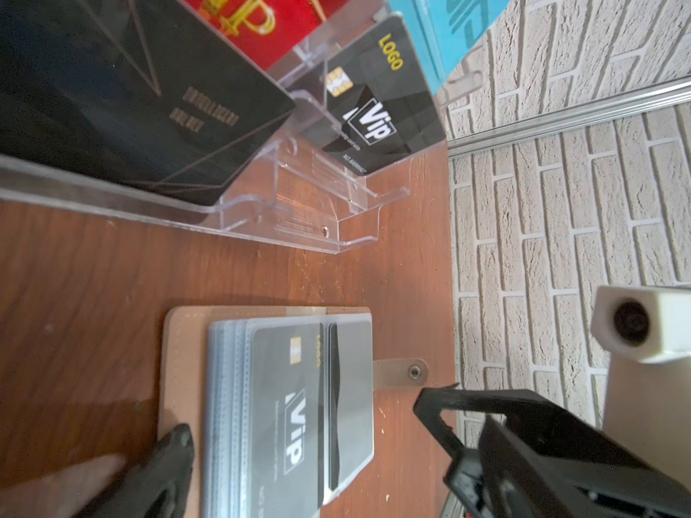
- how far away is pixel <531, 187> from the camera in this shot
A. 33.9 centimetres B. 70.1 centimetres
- B.
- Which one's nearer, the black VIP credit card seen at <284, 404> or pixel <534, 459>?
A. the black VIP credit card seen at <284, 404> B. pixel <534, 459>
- B.
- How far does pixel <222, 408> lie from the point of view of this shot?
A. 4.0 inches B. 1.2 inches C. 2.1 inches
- A.
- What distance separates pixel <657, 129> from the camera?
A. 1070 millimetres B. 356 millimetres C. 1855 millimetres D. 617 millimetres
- D.
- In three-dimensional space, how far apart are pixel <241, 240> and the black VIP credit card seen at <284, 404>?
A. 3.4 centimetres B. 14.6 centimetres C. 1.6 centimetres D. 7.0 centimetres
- D.
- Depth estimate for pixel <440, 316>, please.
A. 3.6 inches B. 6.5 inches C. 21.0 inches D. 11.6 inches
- C.
